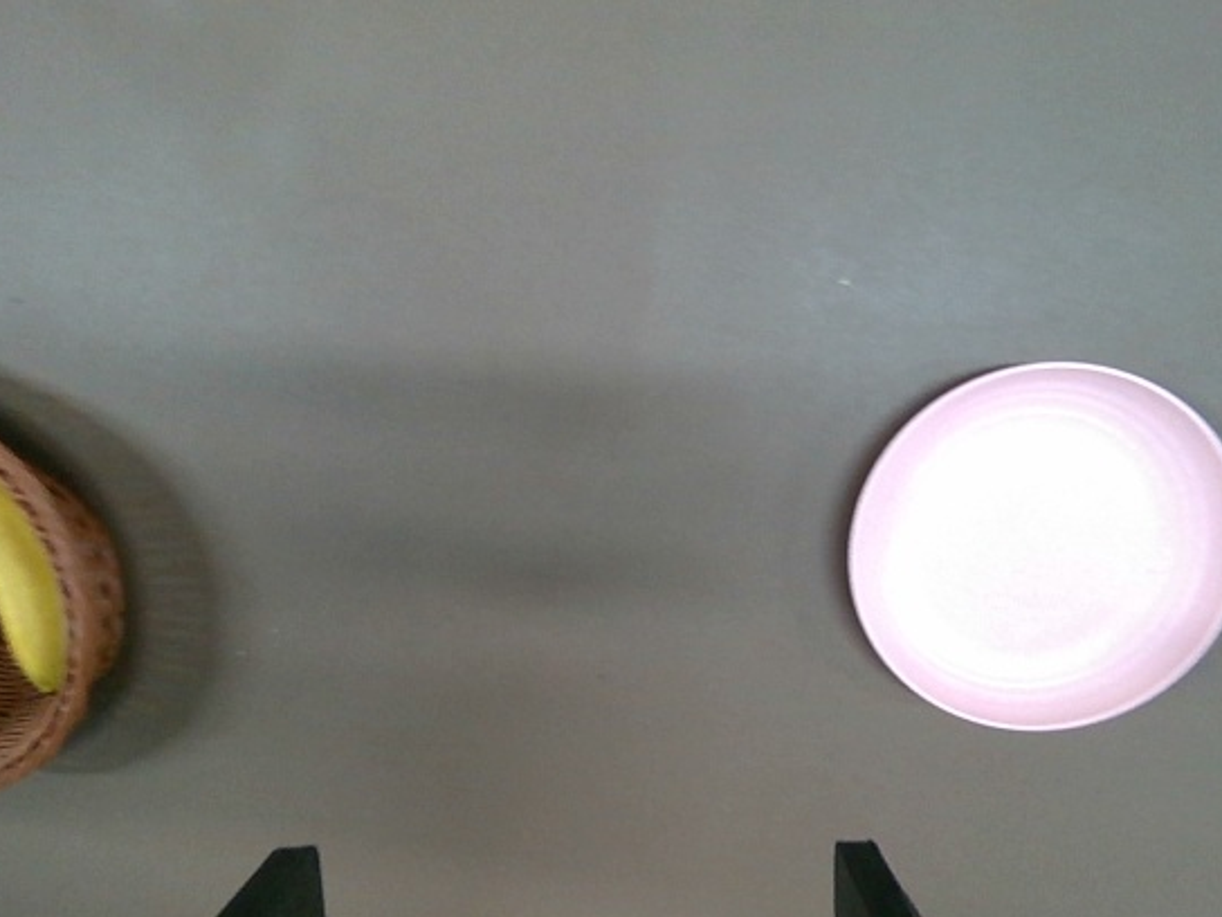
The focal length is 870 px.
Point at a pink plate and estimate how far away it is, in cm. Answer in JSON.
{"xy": [1052, 522], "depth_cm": 46.4}
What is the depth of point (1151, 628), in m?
0.466
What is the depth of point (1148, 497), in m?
0.453
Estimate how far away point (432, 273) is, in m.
0.481
